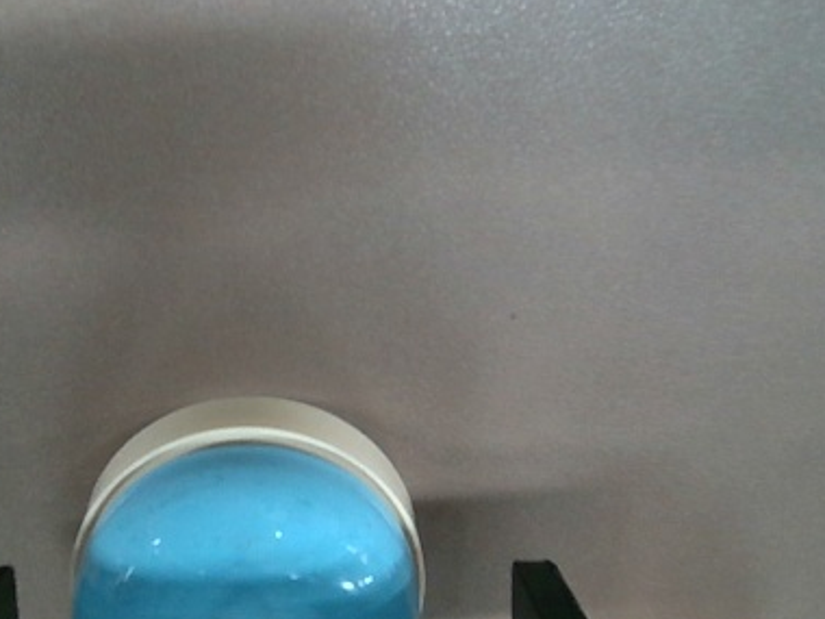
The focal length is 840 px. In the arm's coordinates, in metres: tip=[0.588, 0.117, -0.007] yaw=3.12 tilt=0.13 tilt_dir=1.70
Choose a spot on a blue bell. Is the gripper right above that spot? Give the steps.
Blue bell: pixel (246, 587)
Going straight down, the gripper lands at: (264, 578)
Error right in the picture ≈ -0.001 m
Error up in the picture ≈ 0.022 m
Picture right, in the arm's axes = (cos(yaw), sin(yaw)) = (cos(3.12), sin(3.12)) = (-1.000, 0.022)
Picture up, in the arm's axes = (-sin(yaw), cos(yaw)) = (-0.022, -1.000)
Move = error right · picture right + error up · picture up = -0.001 · (-1.000, 0.022) + 0.022 · (-0.022, -1.000) = (0.001, -0.022) m
New position = tip + move = (0.588, 0.117) + (0.001, -0.022) = (0.589, 0.095) m
Length of the move = √(0.001² + (-0.022)²) = 0.022 m
Lined up (within 0.02 m)? 0.022 ≥ 0.02, so no
